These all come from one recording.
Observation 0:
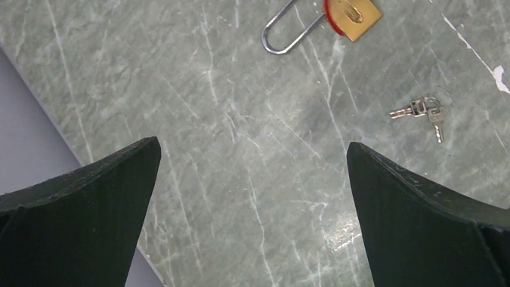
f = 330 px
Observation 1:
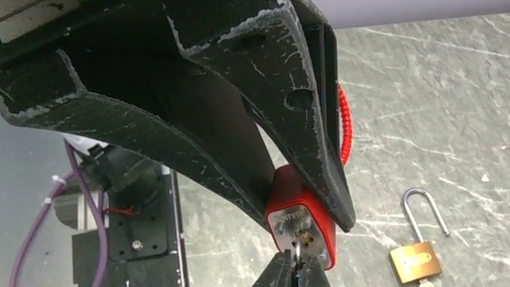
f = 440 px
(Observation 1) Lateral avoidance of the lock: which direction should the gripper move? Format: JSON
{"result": "left"}
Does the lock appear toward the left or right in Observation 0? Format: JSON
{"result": "right"}
